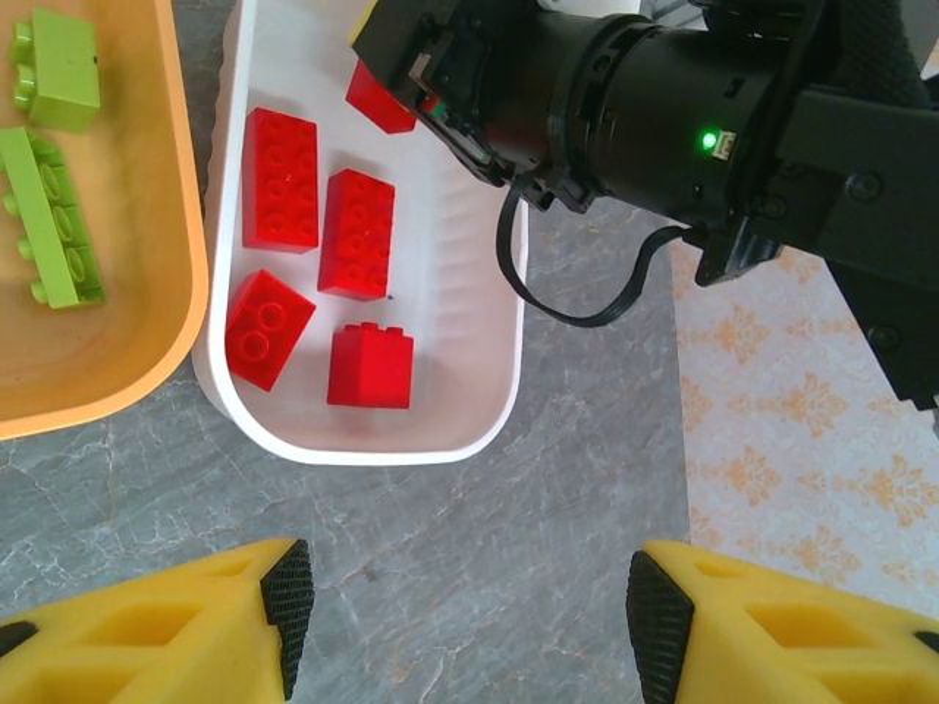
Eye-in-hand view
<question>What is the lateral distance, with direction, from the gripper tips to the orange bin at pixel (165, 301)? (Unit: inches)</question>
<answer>Left by 4.6 in</answer>
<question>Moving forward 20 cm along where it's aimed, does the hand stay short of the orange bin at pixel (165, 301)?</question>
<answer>No</answer>
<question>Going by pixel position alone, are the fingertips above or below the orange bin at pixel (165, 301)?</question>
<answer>Below</answer>
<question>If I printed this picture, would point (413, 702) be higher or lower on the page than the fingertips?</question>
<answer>Lower</answer>
